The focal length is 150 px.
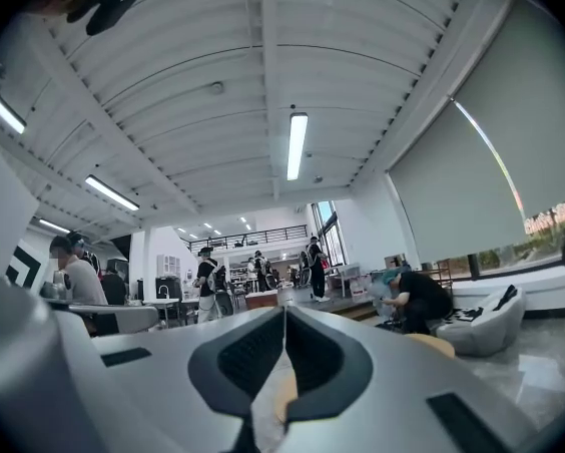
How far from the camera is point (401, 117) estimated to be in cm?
155.0

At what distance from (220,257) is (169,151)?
4918 millimetres

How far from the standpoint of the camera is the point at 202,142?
1.76 meters

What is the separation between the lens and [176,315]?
8.945ft

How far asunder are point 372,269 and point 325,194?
6.730 ft

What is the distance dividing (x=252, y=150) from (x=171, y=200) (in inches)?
83.48

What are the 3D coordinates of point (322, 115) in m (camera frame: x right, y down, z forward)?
(0.497, -1.423, 1.675)

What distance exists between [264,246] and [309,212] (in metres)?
2.28

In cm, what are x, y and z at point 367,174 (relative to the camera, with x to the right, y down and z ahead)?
(169.6, -105.4, 274.5)

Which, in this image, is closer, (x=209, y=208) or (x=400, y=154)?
(x=400, y=154)

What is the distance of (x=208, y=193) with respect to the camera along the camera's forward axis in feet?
9.51

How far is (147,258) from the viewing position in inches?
114.90

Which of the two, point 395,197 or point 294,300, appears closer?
point 395,197

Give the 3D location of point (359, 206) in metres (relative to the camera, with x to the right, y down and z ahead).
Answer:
(1.829, -0.479, 3.386)

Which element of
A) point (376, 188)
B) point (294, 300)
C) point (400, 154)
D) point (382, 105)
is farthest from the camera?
point (294, 300)

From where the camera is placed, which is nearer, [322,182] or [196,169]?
[196,169]

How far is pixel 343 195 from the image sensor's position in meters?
3.49

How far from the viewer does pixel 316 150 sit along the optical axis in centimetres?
229.2

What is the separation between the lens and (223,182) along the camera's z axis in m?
2.68

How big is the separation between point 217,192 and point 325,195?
2371 mm

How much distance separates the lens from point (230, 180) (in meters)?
2.67

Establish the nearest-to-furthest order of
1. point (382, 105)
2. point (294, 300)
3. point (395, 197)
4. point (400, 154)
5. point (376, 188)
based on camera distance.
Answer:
point (382, 105)
point (400, 154)
point (395, 197)
point (376, 188)
point (294, 300)

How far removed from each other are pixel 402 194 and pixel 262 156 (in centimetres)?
245.4
